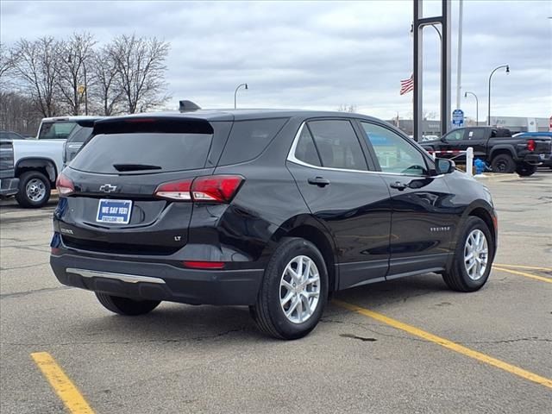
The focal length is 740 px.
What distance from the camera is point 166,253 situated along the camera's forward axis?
502 cm

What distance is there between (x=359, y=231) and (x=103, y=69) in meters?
48.5

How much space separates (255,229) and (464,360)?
1.64m

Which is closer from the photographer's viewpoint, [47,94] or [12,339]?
[12,339]

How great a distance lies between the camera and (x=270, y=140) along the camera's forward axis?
5.45 m

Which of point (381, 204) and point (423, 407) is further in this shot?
point (381, 204)

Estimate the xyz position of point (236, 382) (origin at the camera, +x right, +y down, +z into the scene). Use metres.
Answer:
(-0.24, 1.07, 4.54)

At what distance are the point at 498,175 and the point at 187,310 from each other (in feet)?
76.4

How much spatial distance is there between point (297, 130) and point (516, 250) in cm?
544

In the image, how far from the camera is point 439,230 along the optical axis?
22.1 feet

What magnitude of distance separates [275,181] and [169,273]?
99 centimetres

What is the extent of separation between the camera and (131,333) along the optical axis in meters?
5.78

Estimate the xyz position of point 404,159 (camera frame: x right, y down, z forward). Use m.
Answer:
(1.15, -0.42, 6.64)

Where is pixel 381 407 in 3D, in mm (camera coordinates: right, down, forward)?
(582, 1104, 4098)

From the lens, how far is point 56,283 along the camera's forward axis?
7867 millimetres

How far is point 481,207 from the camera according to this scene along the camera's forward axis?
7254 mm

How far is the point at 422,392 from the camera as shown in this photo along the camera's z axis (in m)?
4.33

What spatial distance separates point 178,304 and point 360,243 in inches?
73.7

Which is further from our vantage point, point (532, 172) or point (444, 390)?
point (532, 172)

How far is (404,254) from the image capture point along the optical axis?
20.9ft

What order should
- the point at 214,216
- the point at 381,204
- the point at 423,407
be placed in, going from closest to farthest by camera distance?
the point at 423,407 < the point at 214,216 < the point at 381,204

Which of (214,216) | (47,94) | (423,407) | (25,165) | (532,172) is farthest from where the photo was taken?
(47,94)

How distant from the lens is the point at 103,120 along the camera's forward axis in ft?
19.0
